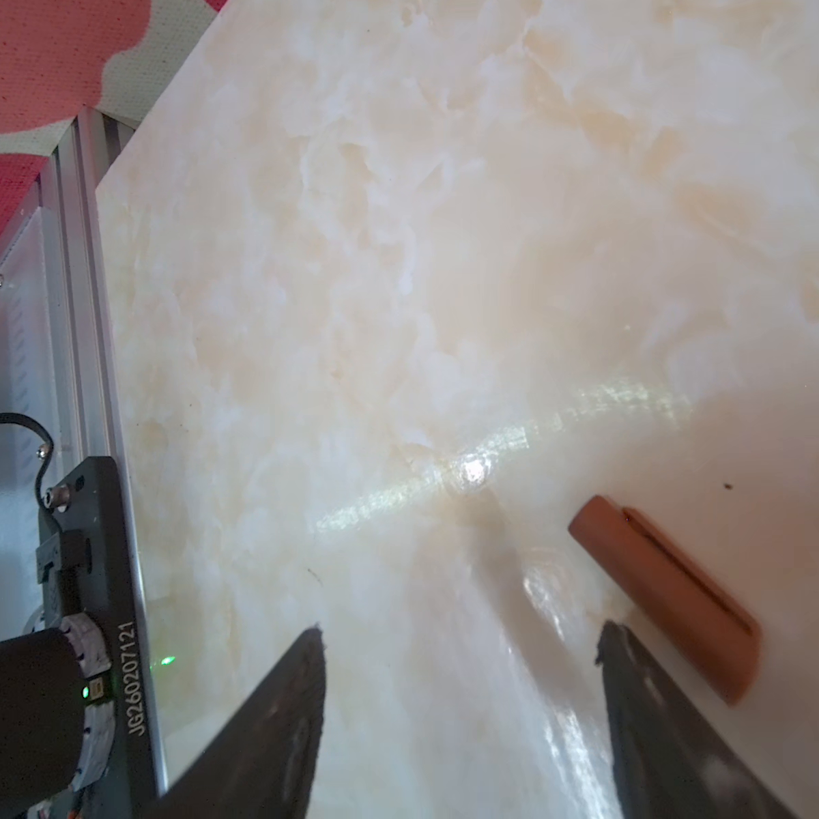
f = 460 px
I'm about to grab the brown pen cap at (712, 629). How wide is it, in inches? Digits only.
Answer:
0.6
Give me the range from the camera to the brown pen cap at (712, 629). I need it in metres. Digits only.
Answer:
0.090
